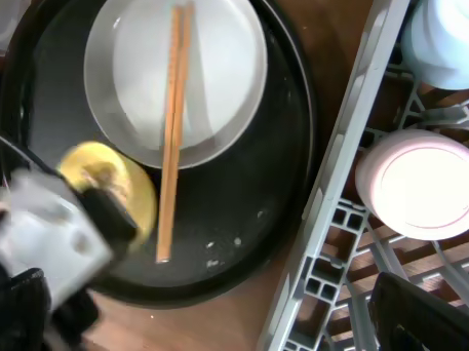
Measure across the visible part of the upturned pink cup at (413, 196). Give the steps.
Physical span: about 5.7 cm
Endpoints: (388, 226), (459, 144)
Span in the image = sqrt((459 - 388)^2 + (226 - 144)^2) = 108 px
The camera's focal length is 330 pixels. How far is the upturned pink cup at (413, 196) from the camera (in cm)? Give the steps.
Depth = focal length * physical span / span in the image = 330 * 5.7 / 108 = 17.4 cm
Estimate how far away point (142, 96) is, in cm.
34.3
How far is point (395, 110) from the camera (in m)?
0.268
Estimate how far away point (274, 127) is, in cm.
30.4
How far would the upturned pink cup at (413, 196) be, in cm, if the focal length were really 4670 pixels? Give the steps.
Depth = focal length * physical span / span in the image = 4670 * 5.7 / 108 = 246.5 cm
